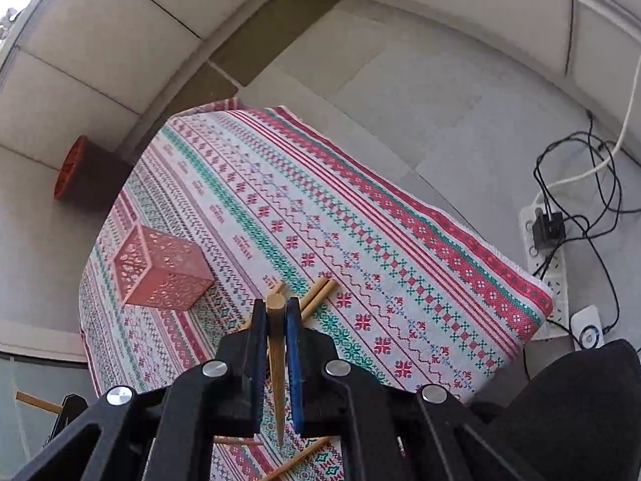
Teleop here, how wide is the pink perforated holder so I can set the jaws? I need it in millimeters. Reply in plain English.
92 millimeters, roughly.
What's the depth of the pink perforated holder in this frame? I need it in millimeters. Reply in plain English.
314 millimeters from the camera.
